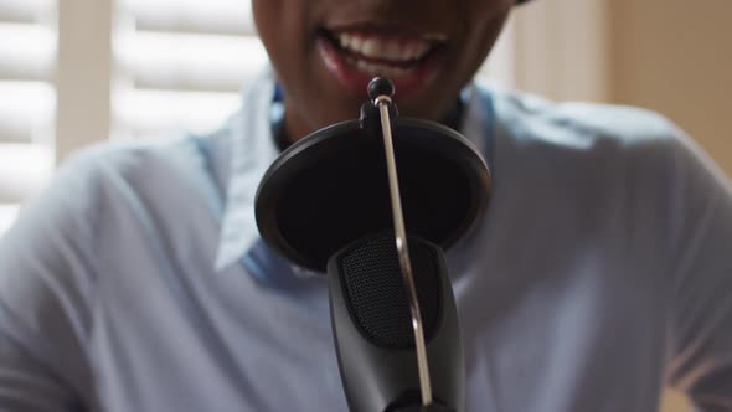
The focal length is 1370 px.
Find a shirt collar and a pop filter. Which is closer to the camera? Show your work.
Shirt collar: at (266, 150), depth ≈ 86.5 cm
Pop filter: at (357, 188), depth ≈ 54.8 cm
Compare the depths: 54.8 < 86.5
Answer: pop filter
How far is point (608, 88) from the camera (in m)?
1.116
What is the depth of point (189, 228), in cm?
84.4
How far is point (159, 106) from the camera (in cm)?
110.7
